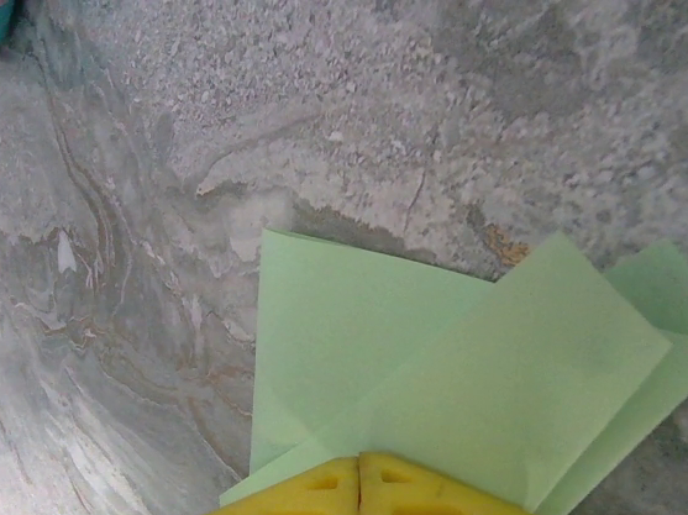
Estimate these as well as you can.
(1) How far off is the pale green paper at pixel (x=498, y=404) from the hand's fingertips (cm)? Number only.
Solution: 3.4
